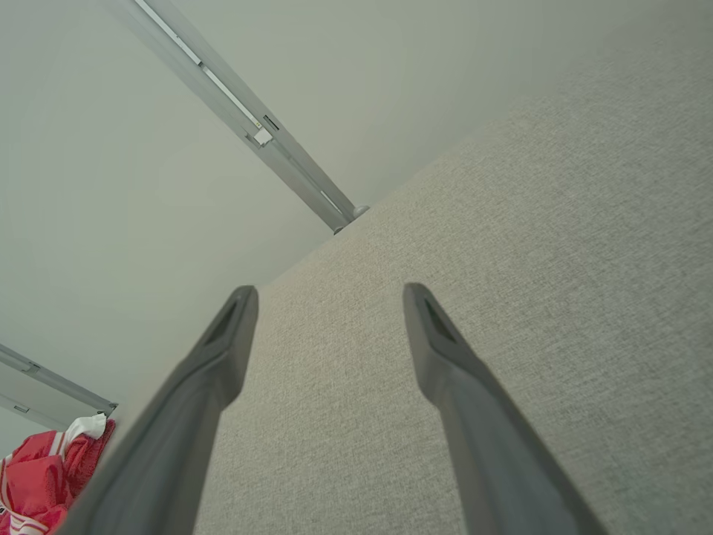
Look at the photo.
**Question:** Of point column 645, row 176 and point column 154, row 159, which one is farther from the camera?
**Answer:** Point column 154, row 159

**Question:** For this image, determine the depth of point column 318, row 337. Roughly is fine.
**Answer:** 326 mm

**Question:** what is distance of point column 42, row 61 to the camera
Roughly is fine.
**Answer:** 565 mm

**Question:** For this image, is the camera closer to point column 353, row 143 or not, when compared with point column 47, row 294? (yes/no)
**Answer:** Yes

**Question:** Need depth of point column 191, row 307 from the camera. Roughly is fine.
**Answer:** 897 mm

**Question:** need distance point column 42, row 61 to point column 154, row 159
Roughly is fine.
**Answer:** 241 mm

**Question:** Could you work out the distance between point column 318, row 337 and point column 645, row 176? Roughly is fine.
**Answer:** 255 mm

